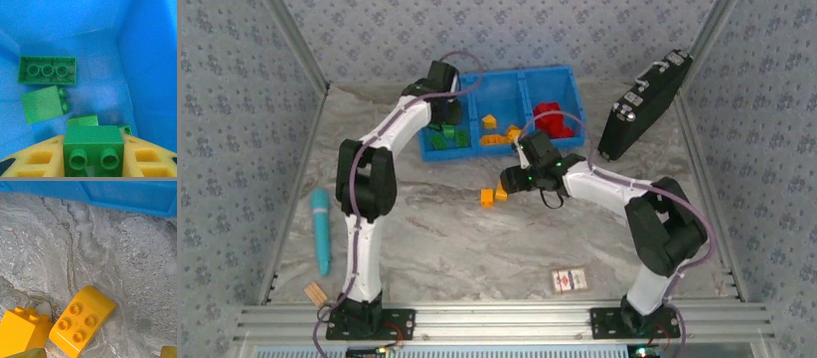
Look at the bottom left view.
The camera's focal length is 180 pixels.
<question>Out of the square brick at column 21, row 332 and the curved brick at column 81, row 322, which is closer to the end effector?</question>
<answer>the curved brick</answer>
